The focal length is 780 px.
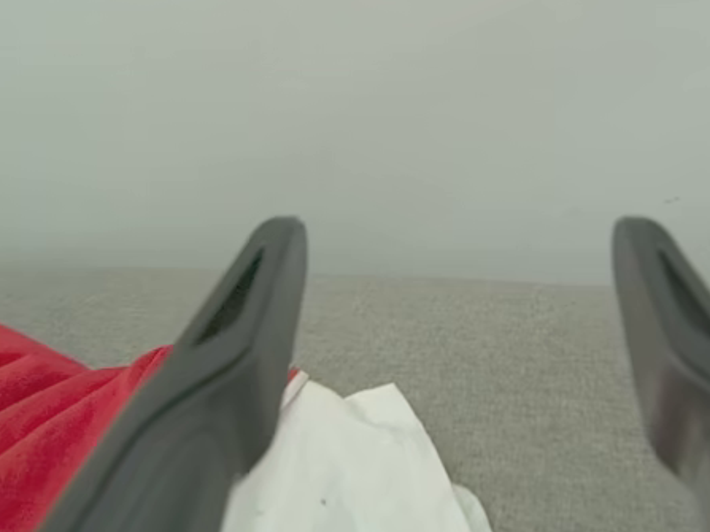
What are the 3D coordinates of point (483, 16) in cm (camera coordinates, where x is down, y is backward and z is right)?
(-17.3, -51.7, 8.8)

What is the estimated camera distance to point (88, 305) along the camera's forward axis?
460 mm

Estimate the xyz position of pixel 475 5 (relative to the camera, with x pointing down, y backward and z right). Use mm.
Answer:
(-180, -515, 82)

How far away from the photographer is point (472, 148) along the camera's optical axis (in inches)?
22.31

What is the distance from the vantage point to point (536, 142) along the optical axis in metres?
0.550

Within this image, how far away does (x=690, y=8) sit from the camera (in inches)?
18.72

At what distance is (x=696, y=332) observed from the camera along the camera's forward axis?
0.271 feet

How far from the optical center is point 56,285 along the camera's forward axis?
501 mm

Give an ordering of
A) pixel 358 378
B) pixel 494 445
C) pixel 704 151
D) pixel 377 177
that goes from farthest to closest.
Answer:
pixel 377 177 > pixel 704 151 > pixel 358 378 > pixel 494 445

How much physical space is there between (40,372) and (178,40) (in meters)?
0.342

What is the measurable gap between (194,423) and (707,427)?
0.051 m

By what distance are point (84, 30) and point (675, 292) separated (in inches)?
24.00

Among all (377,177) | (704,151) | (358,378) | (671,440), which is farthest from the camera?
(377,177)

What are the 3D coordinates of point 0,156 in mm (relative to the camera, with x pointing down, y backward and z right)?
(-96, -696, -303)

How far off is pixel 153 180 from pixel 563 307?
1.278 ft

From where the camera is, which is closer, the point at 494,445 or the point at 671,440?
the point at 671,440

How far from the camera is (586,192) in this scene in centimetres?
55.7

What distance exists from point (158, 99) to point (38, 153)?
13.1 cm

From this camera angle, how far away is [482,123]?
21.84 inches

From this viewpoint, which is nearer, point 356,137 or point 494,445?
point 494,445

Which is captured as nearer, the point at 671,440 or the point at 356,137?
the point at 671,440

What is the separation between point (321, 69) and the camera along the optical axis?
570 mm

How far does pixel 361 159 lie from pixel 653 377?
0.521 meters
